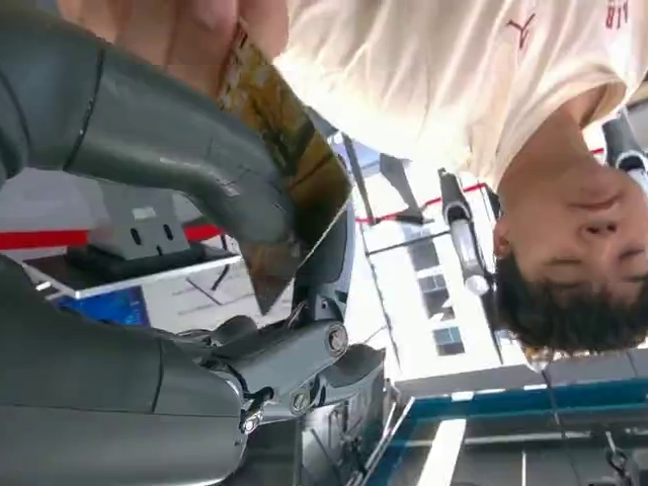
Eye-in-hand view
1. I'd like the distance from the camera to pixel x=367, y=98. [cm]
about 55.8 cm
2. What distance separates pixel x=582, y=85 from the camera (cm)?
about 62.3 cm
3. So how far is pixel x=582, y=85 from pixel x=131, y=219 (cm)?
about 100.4 cm
4. distance camera pixel x=574, y=75
[cm]
about 61.7 cm
